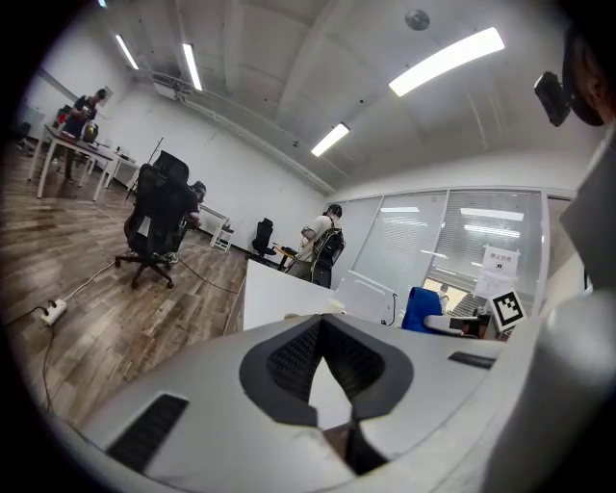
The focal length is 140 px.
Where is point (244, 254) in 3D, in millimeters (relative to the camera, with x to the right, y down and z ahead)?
(-1804, 306, 3339)

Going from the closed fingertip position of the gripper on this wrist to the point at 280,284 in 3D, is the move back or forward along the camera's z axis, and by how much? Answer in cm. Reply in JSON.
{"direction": "forward", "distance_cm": 69.8}

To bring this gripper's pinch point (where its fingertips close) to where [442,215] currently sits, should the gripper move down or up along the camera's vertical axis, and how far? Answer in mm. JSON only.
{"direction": "up", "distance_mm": 384}

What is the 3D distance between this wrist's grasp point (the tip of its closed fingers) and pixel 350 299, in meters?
0.767

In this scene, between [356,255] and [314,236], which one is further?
[356,255]

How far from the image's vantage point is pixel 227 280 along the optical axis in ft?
6.108

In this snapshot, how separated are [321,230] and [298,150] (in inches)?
115.37

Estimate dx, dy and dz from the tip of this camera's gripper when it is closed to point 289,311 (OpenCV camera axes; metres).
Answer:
(-0.126, 0.229, 0.441)

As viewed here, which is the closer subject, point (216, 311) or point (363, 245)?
point (216, 311)

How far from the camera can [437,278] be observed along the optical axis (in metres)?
1.242

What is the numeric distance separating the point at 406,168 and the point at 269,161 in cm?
325.1

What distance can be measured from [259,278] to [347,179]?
12.537ft

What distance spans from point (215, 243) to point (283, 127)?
3.363 metres

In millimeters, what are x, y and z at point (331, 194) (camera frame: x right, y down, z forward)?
(398, -1448, 4212)

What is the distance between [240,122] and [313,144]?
76.87 inches

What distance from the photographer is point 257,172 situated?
336.8 centimetres

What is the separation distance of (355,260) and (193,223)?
7.422ft

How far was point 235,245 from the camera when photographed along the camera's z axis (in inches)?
130.18

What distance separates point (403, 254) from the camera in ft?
5.564

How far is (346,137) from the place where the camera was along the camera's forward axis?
9.507ft

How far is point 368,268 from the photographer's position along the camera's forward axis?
2062 mm

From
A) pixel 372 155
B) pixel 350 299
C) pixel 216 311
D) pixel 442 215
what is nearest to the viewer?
pixel 350 299

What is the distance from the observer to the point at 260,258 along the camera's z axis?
11.074 ft

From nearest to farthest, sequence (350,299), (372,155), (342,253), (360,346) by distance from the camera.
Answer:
(360,346) → (350,299) → (342,253) → (372,155)

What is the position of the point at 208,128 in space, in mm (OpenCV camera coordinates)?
(-2817, -2922, 2608)

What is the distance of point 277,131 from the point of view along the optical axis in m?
2.926

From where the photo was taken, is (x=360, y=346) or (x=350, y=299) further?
(x=350, y=299)
